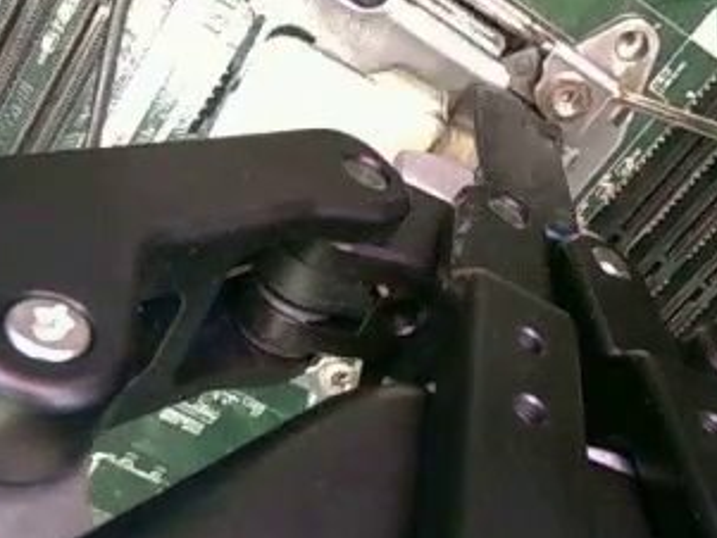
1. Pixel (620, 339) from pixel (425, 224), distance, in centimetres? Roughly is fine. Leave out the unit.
3
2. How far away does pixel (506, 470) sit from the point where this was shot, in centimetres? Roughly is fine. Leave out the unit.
7
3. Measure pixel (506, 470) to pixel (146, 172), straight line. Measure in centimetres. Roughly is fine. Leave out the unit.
5
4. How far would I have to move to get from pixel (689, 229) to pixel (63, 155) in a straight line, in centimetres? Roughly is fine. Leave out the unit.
12
